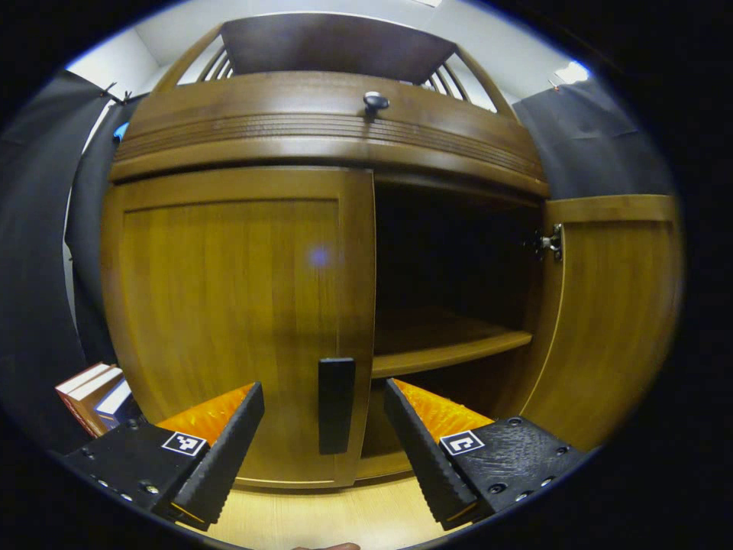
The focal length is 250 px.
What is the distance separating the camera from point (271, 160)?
16.7cm

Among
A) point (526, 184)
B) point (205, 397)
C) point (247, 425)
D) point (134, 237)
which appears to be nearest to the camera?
point (247, 425)

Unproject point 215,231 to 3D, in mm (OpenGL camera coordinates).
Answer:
(-119, 41, -166)

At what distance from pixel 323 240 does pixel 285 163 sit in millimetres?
81

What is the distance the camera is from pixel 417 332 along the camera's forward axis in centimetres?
34.0

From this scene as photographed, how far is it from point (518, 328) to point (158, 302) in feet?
1.463

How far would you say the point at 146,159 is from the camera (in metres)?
0.128

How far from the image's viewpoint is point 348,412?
213 millimetres

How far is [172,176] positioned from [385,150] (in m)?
0.189

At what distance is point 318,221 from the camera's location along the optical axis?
18.9cm

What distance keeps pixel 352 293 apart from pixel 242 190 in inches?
5.28

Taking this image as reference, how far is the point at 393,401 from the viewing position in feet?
0.417

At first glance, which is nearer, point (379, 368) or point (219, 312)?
point (219, 312)

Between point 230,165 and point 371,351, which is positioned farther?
point 371,351

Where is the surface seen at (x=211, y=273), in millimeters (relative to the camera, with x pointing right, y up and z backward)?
(-126, 1, -171)

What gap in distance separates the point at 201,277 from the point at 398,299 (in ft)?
1.279

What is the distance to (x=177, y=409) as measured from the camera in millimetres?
178

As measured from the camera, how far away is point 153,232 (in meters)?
0.147

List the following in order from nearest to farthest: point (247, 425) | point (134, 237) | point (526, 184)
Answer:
point (247, 425), point (134, 237), point (526, 184)

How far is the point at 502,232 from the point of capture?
34.0cm

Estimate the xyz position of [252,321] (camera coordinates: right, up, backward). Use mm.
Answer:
(-96, -46, -187)

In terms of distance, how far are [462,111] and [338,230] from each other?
0.237m
